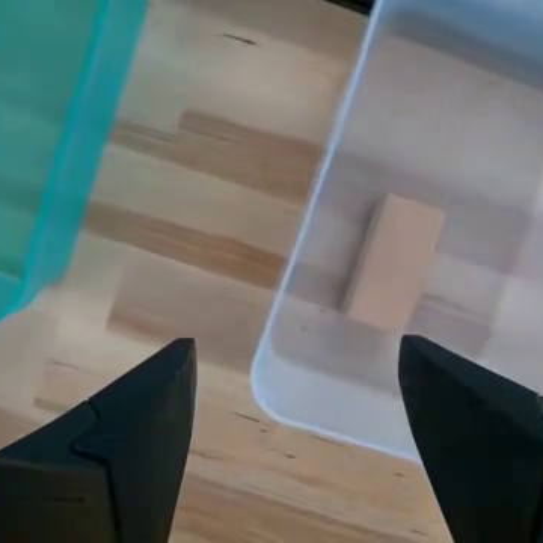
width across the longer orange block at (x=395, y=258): 0.032 m
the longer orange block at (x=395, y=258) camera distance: 0.232 m
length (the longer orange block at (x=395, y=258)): 0.061 m
